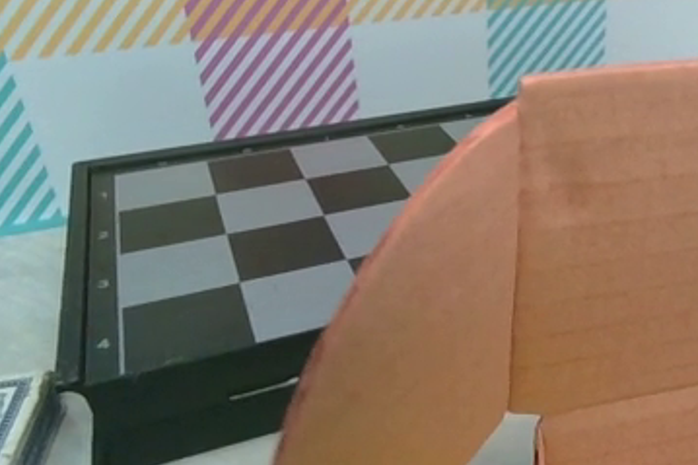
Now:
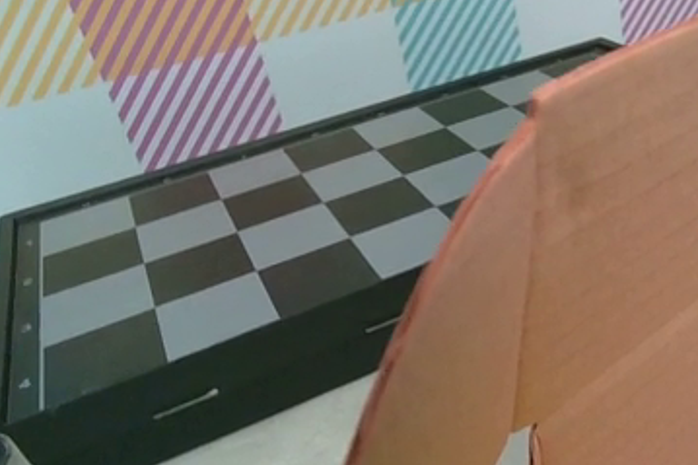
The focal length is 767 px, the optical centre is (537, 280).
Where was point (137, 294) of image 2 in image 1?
[220, 266]
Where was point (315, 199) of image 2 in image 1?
[404, 193]
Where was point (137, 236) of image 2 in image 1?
[217, 204]
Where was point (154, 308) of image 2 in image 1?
[239, 283]
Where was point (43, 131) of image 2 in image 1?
[123, 82]
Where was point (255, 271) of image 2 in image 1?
[345, 259]
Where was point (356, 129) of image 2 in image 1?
[443, 127]
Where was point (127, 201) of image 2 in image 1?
[205, 166]
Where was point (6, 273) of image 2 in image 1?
[81, 223]
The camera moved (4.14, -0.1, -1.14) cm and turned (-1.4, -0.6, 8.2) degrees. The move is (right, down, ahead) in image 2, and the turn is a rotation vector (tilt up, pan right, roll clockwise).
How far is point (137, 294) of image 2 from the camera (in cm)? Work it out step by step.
In image 1: (220, 266)
Lens distortion: small
Without the rotation = (220, 266) rotated by (1.4, 0.6, -8.2) degrees = (229, 292)
Shift in x = 229 - 137 = 92 px
Pixels from centre = 229 - 537 = -308 px
Depth = (focal length * move right - pixels from centre * move ahead) / shift = (767 * 4.14 - (-308) * (-1.14)) / 92 = (3175.38 - 351.12) / 92 = 2824.26 / 92 = 30.7 cm
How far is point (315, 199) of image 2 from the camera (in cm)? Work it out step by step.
In image 1: (404, 193)
Lens distortion: small
Without the rotation = (404, 193) rotated by (1.4, 0.6, -8.2) degrees = (399, 194)
Shift in x = 399 - 315 = 84 px
Pixels from centre = 399 - 537 = -138 px
Depth = (focal length * move right - pixels from centre * move ahead) / shift = (767 * 4.14 - (-138) * (-1.14)) / 84 = (3175.38 - 157.32) / 84 = 3018.06 / 84 = 35.9 cm
